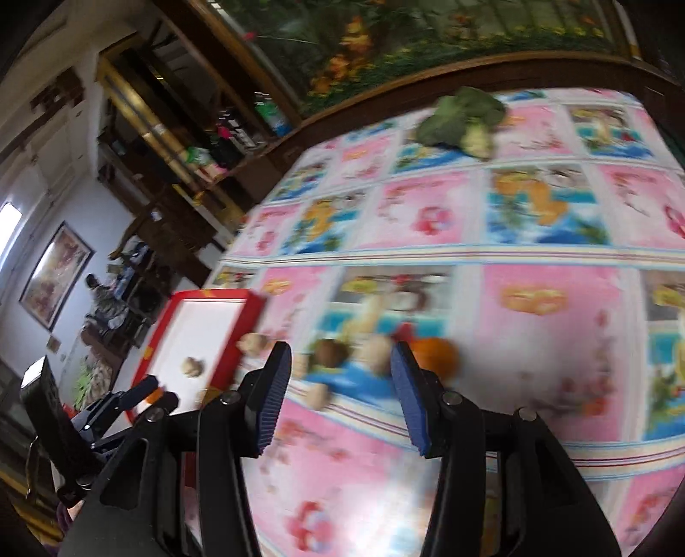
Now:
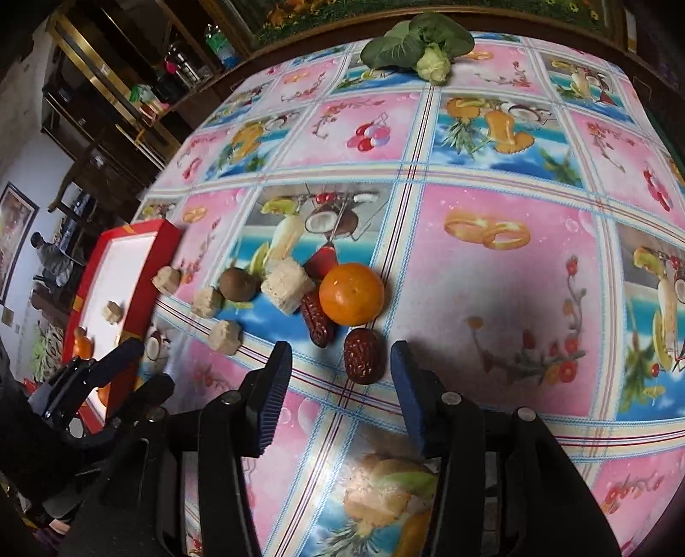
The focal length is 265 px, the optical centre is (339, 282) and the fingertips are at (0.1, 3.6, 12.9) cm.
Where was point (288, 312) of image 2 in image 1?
[379, 377]
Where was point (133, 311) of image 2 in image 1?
[219, 370]
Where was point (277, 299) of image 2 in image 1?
[369, 366]
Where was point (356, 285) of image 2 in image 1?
[432, 352]
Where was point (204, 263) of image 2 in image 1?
[293, 333]
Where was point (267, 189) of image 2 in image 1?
[347, 269]
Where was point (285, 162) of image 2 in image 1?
[361, 244]
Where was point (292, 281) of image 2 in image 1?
[380, 352]
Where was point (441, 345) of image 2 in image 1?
[500, 397]
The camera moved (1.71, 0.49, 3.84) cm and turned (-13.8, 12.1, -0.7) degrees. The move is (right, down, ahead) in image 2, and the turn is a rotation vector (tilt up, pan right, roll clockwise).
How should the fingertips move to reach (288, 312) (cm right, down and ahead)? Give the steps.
Match in image 1: (379, 377)
Lens distortion: too large to triangulate
Depth by eye ≈ 15.1 cm
Right of the camera = (x − centre x) × depth ÷ focal length = (288 − 339) × 15.1 ÷ 265 = -2.9 cm
Down from the camera = (y − centre y) × depth ÷ focal length = (312 − 282) × 15.1 ÷ 265 = 1.7 cm
From the fingertips = (right, down, depth) − fingertips = (-2.9, 1.7, 15.1) − (0.1, 3.6, 12.9) = (-3.0, -1.9, 2.2) cm
Would closing now pinch that exact spot? no
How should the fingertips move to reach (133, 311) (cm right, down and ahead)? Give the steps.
Match in image 1: (219, 370)
Lens distortion: too large to triangulate
Depth by eye ≈ 19.7 cm
Right of the camera ≈ -20.0 cm
Down from the camera ≈ 2.8 cm
From the fingertips = (right, down, depth) − fingertips = (-20.0, 2.8, 19.7) − (0.1, 3.6, 12.9) = (-20.1, -0.8, 6.8) cm
Would closing now pinch that exact spot? no
